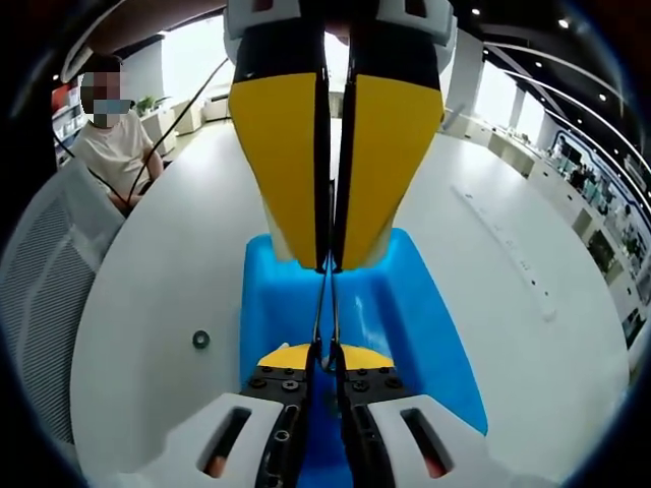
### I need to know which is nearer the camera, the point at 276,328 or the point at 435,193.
point at 276,328

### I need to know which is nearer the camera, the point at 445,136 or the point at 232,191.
point at 232,191

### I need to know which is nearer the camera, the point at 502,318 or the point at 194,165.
point at 502,318

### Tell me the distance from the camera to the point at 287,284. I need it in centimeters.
17.4

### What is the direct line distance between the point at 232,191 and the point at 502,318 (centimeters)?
37.7

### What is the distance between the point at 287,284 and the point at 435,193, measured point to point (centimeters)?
28.6

